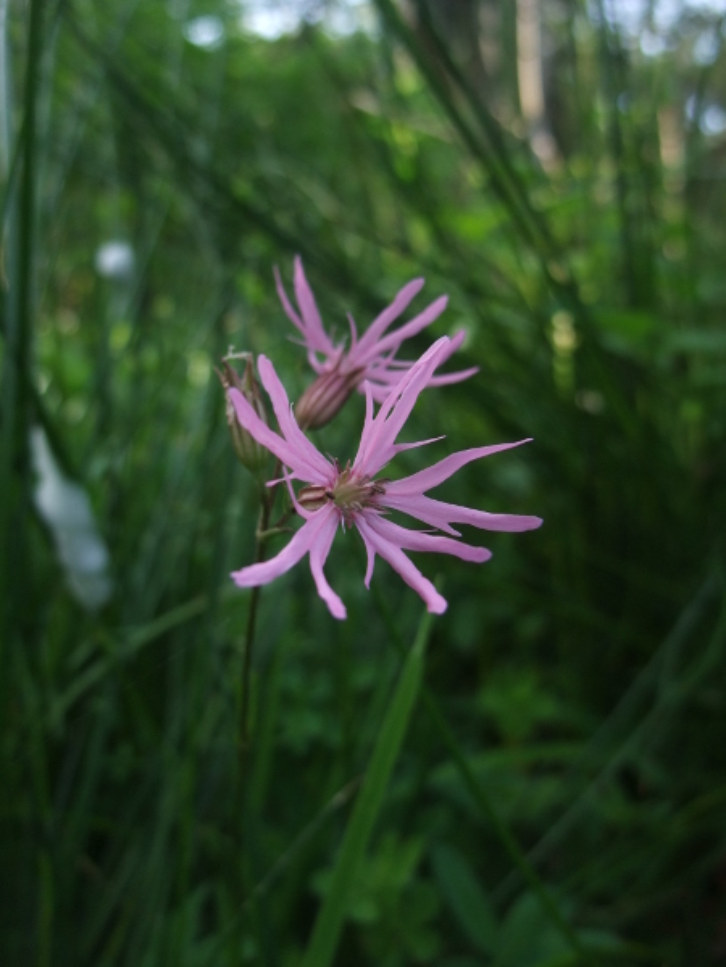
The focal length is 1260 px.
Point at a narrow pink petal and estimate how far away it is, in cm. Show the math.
Position in the image: (455, 514)
Opposite edges: (381, 502), (538, 526)
Apparent size = √((538 - 381)² + (526 - 502)²) = 159 px
Actual size ≈ 1.8 cm
Distance from the camera = focal length · actual size / apparent size = 1260 · 1.8 / 159 = 14.3 cm
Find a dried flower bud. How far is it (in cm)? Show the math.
Position in the image: (255, 402)
Opposite edges: (236, 353), (254, 473)
Apparent size = √((254 - 236)² + (473 - 353)²) = 121 px
Actual size ≈ 1.4 cm
Distance from the camera = focal length · actual size / apparent size = 1260 · 1.4 / 121 = 14.6 cm
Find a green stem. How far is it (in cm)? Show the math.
Position in the image: (252, 629)
Opposite edges: (242, 755), (265, 493)
Apparent size = √((265 - 242)² + (755 - 493)²) = 263 px
Actual size ≈ 3.0 cm
Distance from the camera = focal length · actual size / apparent size = 1260 · 3.0 / 263 = 14.4 cm
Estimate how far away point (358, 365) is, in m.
0.16
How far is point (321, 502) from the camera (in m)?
0.14
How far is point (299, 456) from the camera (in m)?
0.14
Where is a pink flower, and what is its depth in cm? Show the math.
Position in the image: (368, 489)
Opposite edges: (239, 421), (533, 527)
Apparent size = √((533 - 239)² + (527 - 421)²) = 313 px
Actual size ≈ 3.4 cm
Distance from the camera = focal length · actual size / apparent size = 1260 · 3.4 / 313 = 13.7 cm
